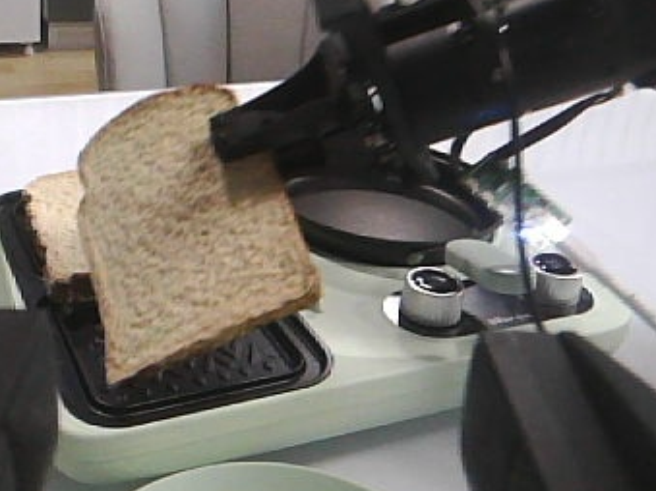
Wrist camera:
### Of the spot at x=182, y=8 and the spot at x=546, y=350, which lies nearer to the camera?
That's the spot at x=546, y=350.

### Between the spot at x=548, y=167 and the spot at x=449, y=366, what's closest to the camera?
the spot at x=449, y=366

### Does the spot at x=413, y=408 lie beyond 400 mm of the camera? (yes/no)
yes

